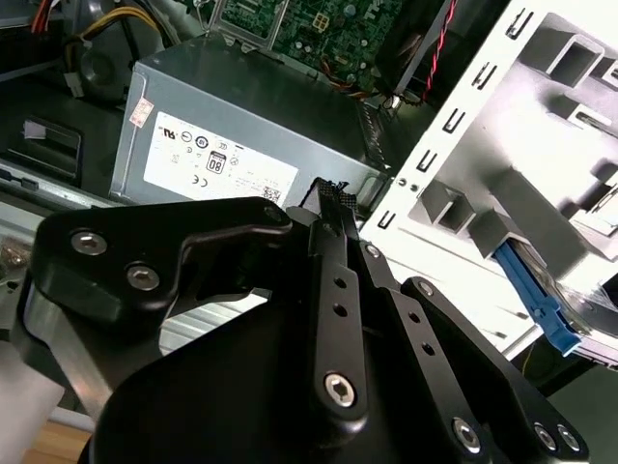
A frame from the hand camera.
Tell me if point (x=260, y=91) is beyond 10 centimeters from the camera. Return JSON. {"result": true}
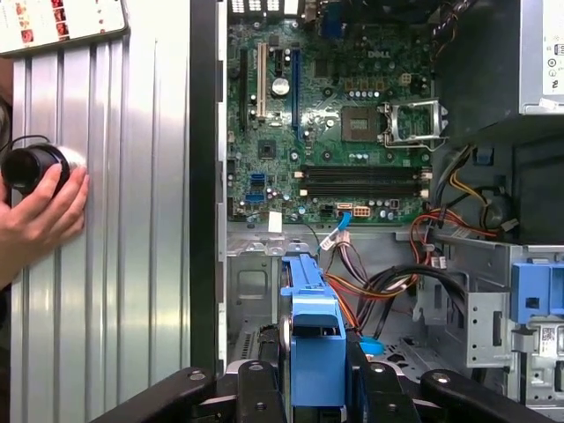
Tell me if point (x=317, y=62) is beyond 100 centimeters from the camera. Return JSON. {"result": false}
